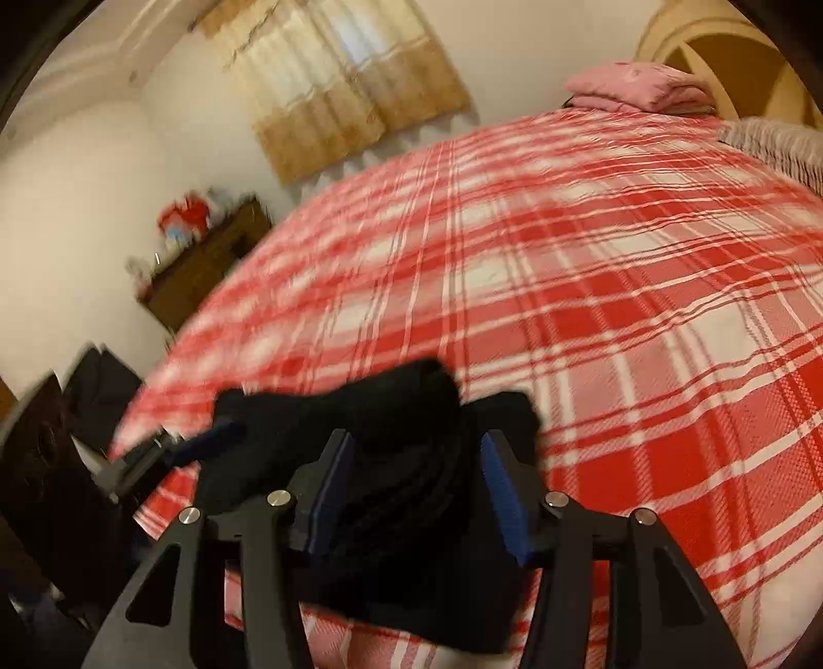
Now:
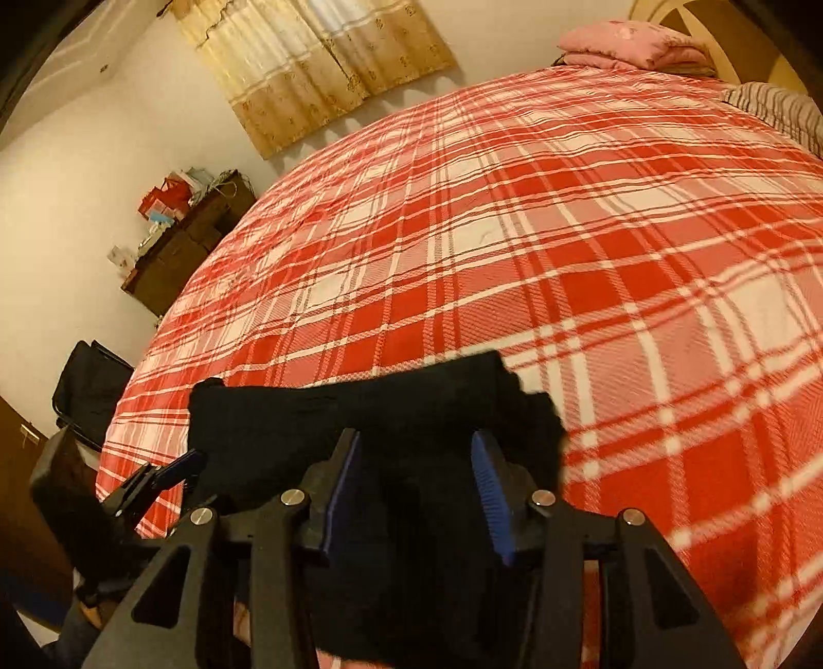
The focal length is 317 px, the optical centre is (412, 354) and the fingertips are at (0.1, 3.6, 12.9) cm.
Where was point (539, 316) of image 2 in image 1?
[533, 342]
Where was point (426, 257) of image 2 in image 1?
[441, 293]
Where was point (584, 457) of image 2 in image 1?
[563, 449]
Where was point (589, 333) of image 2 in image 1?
[573, 355]
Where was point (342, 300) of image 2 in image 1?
[366, 327]
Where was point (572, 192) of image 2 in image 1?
[569, 239]
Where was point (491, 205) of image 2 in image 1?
[499, 248]
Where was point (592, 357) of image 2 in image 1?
[574, 373]
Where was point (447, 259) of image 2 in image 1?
[460, 295]
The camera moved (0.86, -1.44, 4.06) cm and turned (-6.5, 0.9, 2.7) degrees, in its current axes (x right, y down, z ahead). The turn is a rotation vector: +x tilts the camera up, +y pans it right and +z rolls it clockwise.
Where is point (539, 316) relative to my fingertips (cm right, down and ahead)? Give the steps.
In image 1: (533, 342)
Lens distortion: too large to triangulate
Estimated depth ≈ 16.7 cm
Right of the camera ≈ 7.1 cm
Down from the camera ≈ -2.2 cm
From the fingertips = (right, down, depth) - fingertips = (7.1, -2.2, 16.7) - (0.1, 3.6, 12.9) = (7.0, -5.8, 3.8) cm
If I closed now, would that point be between the fingertips? no
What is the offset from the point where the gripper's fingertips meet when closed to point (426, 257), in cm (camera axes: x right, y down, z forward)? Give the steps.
In image 1: (441, 293)
Lens distortion: small
With the camera's turn undone = (441, 293) rotated by (6.5, -0.9, -2.7) degrees = (433, 254)
Disparity in x = 433 - 426 = 7 px, too small to triangulate
Estimated depth ≈ 25.1 cm
Right of the camera ≈ 1.2 cm
Down from the camera ≈ -8.0 cm
From the fingertips = (right, down, depth) - fingertips = (1.2, -8.0, 25.1) - (0.1, 3.6, 12.9) = (1.1, -11.6, 12.2) cm
If I closed now, would that point be between the fingertips? no
